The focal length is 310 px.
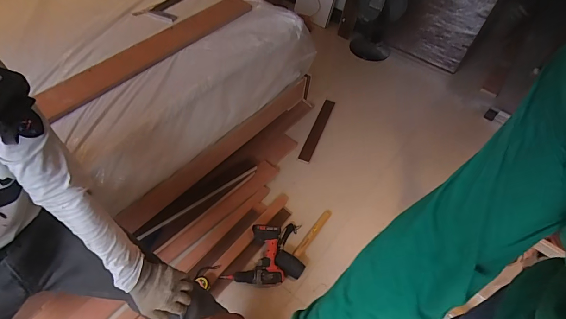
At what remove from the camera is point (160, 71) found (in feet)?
3.427

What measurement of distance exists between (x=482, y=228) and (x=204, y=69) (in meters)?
0.997

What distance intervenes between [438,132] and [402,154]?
0.813ft

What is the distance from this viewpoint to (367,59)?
6.331ft

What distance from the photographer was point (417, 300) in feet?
1.204

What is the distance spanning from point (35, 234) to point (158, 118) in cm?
47.3

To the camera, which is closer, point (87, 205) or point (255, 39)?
point (87, 205)

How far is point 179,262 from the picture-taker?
122.5 centimetres

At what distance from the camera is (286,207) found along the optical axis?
4.548 feet

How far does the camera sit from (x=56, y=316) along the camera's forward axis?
3.437 ft

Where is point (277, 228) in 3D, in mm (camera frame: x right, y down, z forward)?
(-23, 270, 1227)

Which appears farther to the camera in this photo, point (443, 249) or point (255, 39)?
point (255, 39)

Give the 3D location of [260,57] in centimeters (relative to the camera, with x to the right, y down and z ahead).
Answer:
(-8.6, -40.0, 122.7)

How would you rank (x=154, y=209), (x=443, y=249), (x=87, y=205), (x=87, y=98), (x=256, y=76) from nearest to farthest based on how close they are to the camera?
(x=443, y=249), (x=87, y=205), (x=87, y=98), (x=154, y=209), (x=256, y=76)

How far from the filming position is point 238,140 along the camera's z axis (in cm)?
135.1

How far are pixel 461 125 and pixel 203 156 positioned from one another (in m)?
1.522

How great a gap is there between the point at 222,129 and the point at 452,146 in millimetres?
1366

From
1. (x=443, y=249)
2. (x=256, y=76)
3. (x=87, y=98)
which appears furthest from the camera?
(x=256, y=76)

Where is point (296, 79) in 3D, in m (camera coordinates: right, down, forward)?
(0.061, -0.357, 1.399)

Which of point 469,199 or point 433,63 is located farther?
point 433,63

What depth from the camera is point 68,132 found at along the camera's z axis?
37.86 inches

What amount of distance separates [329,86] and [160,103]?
110.5 centimetres

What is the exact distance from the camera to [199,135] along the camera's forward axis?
3.609ft
